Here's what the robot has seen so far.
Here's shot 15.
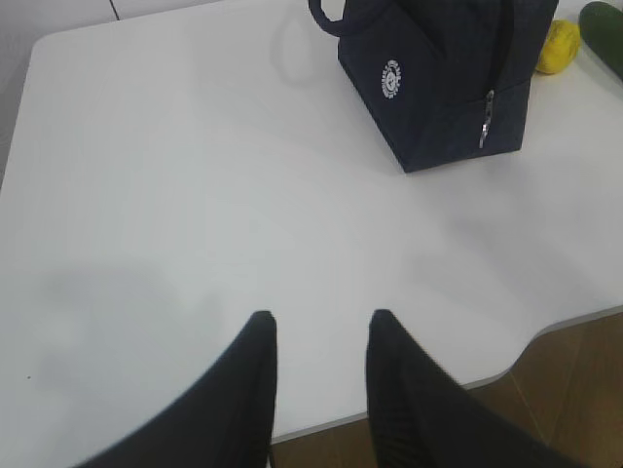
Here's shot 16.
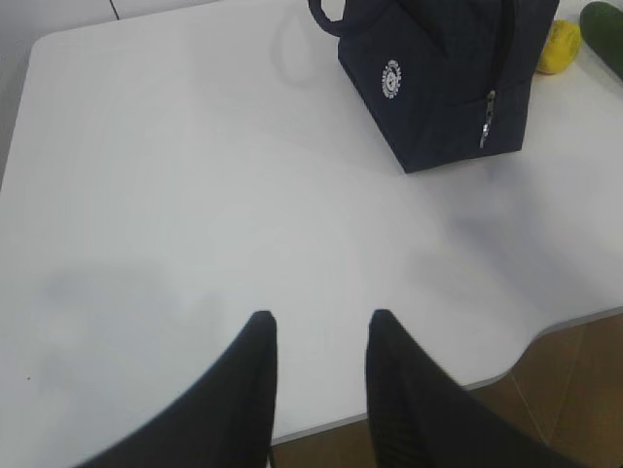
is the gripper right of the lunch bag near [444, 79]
Nope
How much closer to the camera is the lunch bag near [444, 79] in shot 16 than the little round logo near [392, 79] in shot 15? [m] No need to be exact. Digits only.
0.07
